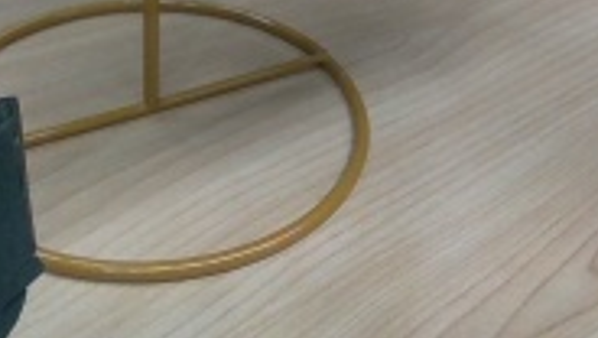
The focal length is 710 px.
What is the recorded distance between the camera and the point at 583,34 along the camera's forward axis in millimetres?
342

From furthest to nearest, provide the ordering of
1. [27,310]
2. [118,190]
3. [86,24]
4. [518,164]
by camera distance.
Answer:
[86,24] → [518,164] → [118,190] → [27,310]

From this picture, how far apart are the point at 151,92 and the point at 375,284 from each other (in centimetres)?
10.4

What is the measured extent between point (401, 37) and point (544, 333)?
6.27 inches

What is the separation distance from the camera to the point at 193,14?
315 millimetres

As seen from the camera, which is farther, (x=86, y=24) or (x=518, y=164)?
(x=86, y=24)

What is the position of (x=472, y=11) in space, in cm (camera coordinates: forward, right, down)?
(34.8, 8.7, -7.9)

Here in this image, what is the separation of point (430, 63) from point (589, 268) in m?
0.117

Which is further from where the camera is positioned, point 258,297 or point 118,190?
point 118,190

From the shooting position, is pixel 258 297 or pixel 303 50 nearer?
pixel 258 297

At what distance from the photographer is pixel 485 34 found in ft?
1.090

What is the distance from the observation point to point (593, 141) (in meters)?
0.275

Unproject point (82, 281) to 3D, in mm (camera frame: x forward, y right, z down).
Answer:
(200, -61, 31)

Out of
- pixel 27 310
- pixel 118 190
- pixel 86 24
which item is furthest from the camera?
pixel 86 24

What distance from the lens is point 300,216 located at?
227 millimetres

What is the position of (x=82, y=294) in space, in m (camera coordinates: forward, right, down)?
(0.197, -0.060, 0.034)

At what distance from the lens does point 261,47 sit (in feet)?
0.985

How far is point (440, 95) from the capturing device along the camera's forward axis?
0.946ft

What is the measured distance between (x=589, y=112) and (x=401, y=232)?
11.6 cm

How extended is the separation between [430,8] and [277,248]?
18.1 centimetres

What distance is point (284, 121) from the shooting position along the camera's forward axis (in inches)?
10.35

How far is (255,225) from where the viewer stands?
0.728ft

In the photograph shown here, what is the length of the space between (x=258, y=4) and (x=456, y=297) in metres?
0.178
